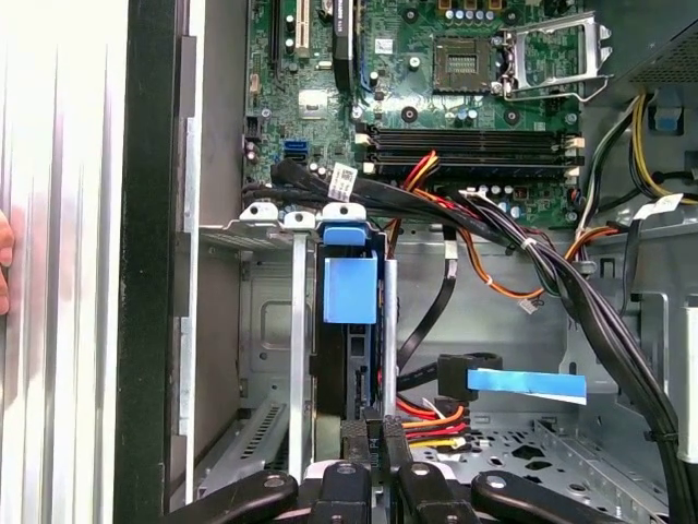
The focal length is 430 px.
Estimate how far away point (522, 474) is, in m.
0.246
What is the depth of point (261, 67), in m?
0.317
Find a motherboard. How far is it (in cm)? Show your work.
Location: (366, 86)
Edges: (247, 114), (578, 114)
Size in pixels = 578 − 247 = 331 px
True size ≈ 24.2 cm
Depth = focal length × true size / size in pixels = 430 × 24.2 / 331 = 31.4 cm
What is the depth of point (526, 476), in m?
0.244
